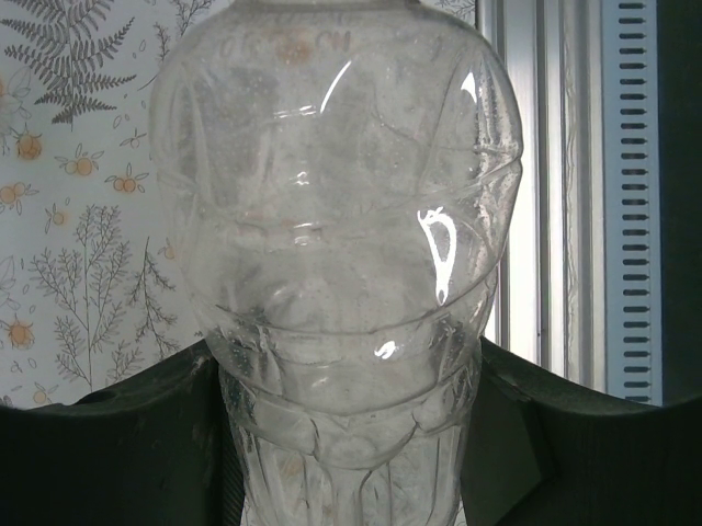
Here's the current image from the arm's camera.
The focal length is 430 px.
Q: How much distance separates the camera from point 58,297?
A: 314 millimeters
Q: In this picture, how far from the camera is point 511,121?
A: 307 millimeters
Q: Estimate how far from the lens point 551,67 is.
A: 313 millimeters
Q: From this vantage point, how far off is point 167,147?
A: 312 millimeters
Q: What depth would a depth sensor at the camera report for point 57,47?
A: 317 millimeters
